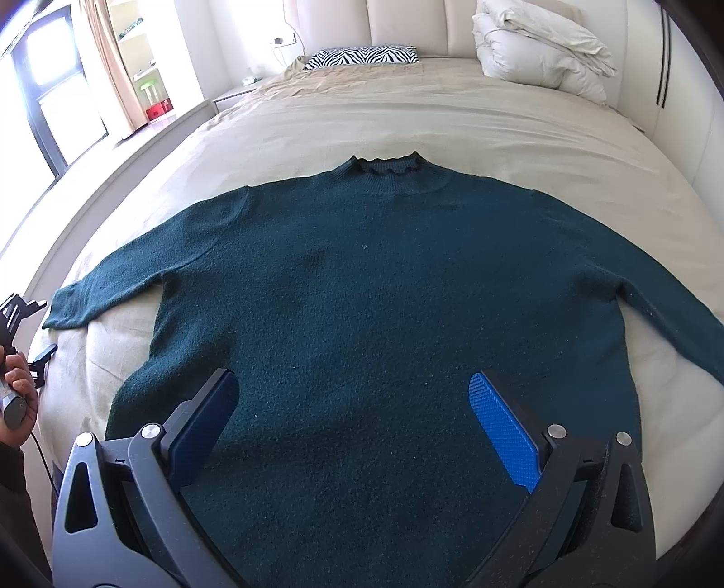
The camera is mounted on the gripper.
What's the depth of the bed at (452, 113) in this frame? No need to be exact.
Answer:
Depth: 53 cm.
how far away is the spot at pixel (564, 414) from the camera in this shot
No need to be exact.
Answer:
Its depth is about 16 cm.
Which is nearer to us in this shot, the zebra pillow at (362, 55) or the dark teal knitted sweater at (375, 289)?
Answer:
The dark teal knitted sweater, I think.
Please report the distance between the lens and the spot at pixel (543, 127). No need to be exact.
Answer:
Approximately 47 cm.
